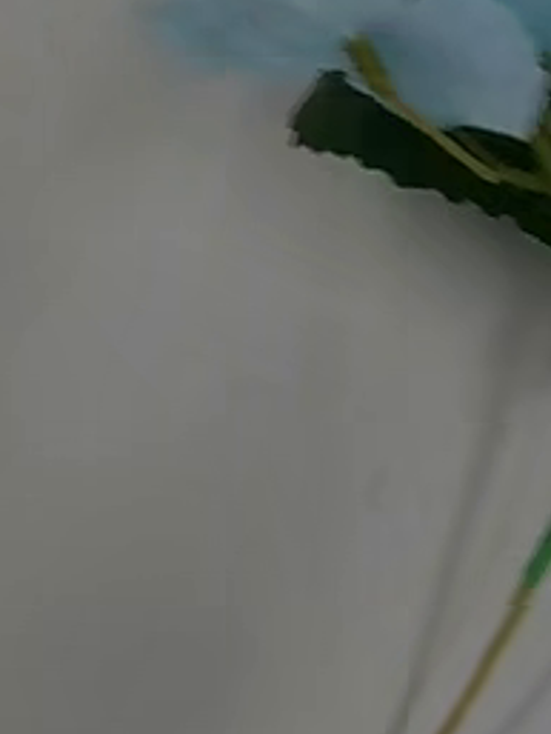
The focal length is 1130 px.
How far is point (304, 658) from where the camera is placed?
0.806ft

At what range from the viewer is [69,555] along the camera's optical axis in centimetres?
25.5

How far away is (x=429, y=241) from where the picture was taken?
0.23 m

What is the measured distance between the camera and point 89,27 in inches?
9.37

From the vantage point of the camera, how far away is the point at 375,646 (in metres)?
0.24

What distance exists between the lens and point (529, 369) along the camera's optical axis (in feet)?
0.75

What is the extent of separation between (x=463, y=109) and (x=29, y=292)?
0.411 feet

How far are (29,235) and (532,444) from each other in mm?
116

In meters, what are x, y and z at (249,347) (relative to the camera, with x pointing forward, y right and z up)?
(0.239, -0.006, 0.004)

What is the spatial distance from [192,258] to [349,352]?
0.127ft

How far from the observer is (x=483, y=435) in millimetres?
231

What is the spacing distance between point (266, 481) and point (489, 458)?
4.7 centimetres

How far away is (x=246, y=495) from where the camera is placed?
244 mm

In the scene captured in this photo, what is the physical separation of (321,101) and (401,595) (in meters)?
0.11

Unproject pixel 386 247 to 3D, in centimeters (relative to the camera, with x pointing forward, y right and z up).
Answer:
(23.0, 2.2, 2.4)

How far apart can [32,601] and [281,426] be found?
74 millimetres

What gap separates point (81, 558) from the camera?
0.26 meters

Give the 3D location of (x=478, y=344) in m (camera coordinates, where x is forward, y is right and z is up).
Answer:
(0.229, 0.040, 0.004)
